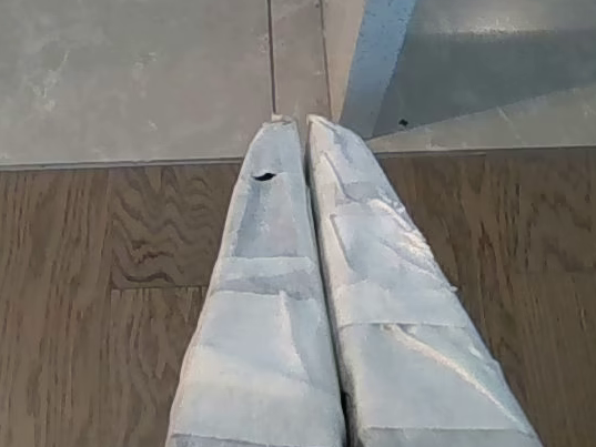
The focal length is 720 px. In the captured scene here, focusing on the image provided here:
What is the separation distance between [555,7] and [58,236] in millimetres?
615

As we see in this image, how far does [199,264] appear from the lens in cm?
71.9

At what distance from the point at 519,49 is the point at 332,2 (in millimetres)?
237

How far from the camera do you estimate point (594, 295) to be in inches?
29.10

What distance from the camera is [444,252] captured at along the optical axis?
74.2cm

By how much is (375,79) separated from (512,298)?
10.19 inches

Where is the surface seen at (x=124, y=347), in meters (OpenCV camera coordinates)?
(-0.169, 0.119, 0.689)

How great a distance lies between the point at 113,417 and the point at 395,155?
1.265ft

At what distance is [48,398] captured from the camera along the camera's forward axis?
0.668 meters

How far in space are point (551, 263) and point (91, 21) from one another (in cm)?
56.5

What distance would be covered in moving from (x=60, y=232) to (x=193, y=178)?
148 mm

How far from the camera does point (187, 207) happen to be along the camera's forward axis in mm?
741

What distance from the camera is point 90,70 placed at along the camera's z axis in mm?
788

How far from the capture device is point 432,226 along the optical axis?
2.461ft

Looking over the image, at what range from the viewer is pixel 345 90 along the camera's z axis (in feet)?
2.201

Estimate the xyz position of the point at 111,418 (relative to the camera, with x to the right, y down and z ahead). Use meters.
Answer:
(-0.175, 0.180, 0.667)

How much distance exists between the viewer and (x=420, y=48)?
0.818 meters

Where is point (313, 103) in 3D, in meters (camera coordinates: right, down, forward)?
(0.014, -0.131, 0.787)
